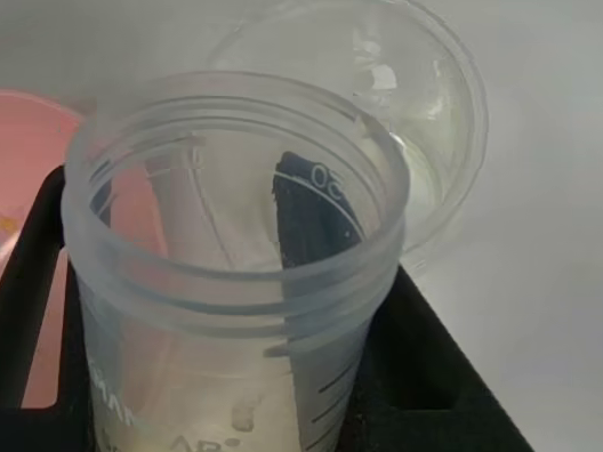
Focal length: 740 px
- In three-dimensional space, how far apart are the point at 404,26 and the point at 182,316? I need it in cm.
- About 27.1 centimetres.
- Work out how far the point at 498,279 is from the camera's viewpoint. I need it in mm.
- It's roughly 304 millimetres from the lens.
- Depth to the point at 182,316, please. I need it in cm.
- About 7.8 centimetres.
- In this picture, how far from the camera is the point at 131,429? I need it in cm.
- Maybe 8.7 centimetres.
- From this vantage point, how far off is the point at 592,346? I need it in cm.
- Looks like 29.6 centimetres.
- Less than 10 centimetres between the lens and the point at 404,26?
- No
